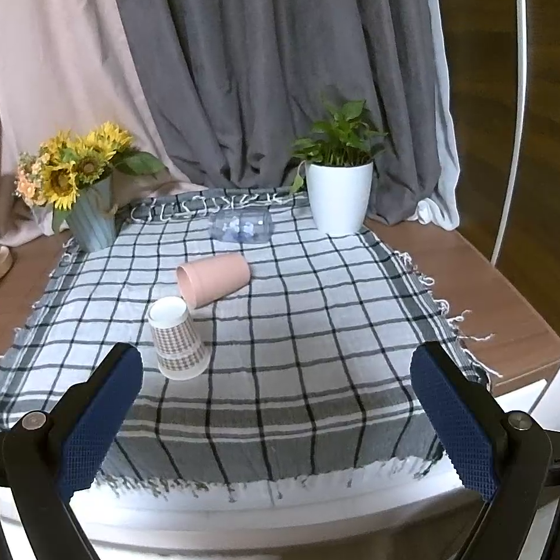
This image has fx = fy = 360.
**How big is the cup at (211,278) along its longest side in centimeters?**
Around 12.3 cm.

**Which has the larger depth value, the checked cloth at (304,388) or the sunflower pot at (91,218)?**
The sunflower pot.

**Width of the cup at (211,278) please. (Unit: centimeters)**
Around 6.7 cm.

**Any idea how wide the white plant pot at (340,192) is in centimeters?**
Around 12.2 cm.

